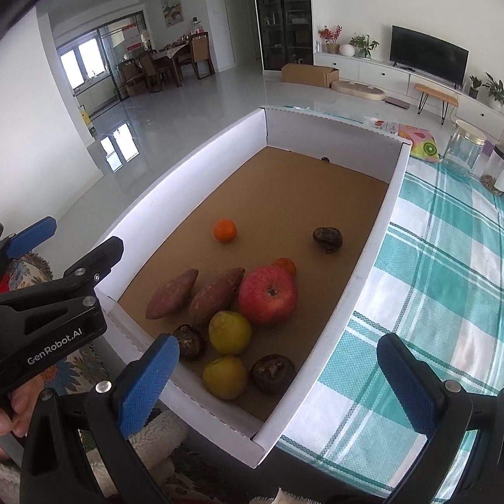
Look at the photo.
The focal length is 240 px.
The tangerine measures 1.4 inches across.
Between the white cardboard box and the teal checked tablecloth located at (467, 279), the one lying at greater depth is the teal checked tablecloth.
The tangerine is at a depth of 13.3 inches.
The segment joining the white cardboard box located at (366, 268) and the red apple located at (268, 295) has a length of 4.1 inches.
